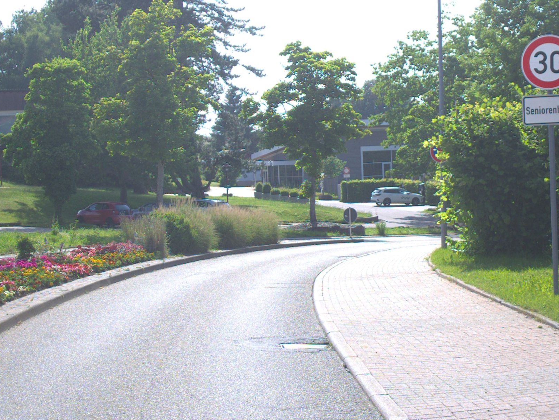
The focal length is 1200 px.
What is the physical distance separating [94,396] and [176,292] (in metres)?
10.3

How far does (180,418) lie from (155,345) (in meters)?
4.18

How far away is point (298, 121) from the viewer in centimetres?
5926

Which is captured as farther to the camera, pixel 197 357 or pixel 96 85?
pixel 96 85

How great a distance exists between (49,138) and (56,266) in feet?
160

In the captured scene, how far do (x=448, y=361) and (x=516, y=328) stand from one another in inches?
74.8

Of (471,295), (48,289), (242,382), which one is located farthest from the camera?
(48,289)

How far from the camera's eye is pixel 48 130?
67.0 m

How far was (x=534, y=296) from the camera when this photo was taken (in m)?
13.9

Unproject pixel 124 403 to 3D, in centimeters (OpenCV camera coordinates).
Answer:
(-115, 143, 893)

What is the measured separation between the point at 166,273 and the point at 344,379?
1481 centimetres

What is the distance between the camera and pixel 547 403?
824cm

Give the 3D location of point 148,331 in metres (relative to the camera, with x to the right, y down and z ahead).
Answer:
(-1.48, 1.37, 13.53)

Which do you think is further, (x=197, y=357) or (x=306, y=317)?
(x=306, y=317)

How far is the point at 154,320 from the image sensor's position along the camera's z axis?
583 inches

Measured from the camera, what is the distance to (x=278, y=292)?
1937 centimetres

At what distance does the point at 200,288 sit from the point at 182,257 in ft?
25.5

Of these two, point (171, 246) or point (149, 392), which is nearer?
point (149, 392)

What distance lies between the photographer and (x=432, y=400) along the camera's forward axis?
878 centimetres

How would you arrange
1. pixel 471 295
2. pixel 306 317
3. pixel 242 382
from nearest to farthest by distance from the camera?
1. pixel 242 382
2. pixel 306 317
3. pixel 471 295

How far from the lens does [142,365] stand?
1082 centimetres

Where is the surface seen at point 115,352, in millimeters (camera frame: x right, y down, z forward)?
(-1611, 1398, 11807)

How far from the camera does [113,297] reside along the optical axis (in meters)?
18.4
